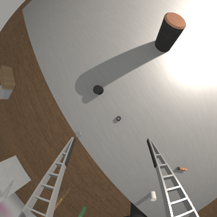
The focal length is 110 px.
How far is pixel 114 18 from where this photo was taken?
298mm

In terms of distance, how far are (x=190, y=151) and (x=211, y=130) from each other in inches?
4.26

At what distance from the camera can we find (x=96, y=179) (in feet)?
3.843

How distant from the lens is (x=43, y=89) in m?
1.252

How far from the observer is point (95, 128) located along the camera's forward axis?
0.331 meters

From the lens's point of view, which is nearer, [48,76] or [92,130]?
[92,130]

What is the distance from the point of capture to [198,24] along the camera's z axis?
23.1 cm

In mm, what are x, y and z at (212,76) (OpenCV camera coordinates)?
(359, -111, 243)

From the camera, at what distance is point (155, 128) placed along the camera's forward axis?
0.970 feet

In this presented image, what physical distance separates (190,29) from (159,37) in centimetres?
20.0

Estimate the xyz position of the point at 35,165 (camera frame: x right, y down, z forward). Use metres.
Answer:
(-1.247, 0.968, 1.393)

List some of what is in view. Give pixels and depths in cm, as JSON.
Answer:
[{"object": "battery", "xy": [181, 169], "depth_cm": 27.1}, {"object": "cap", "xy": [98, 90], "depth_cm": 29.8}, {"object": "can", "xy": [169, 31], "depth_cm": 17.2}, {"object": "coin", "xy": [78, 134], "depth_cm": 34.2}, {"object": "cylinder", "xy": [152, 196], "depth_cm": 27.7}]

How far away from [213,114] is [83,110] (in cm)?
44.8

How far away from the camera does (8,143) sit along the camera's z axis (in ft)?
5.128

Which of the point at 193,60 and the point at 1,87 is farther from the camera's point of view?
the point at 1,87

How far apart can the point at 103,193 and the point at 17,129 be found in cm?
176.2

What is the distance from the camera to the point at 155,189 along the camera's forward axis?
0.991 ft

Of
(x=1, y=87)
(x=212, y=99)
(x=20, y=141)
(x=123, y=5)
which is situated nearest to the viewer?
(x=212, y=99)
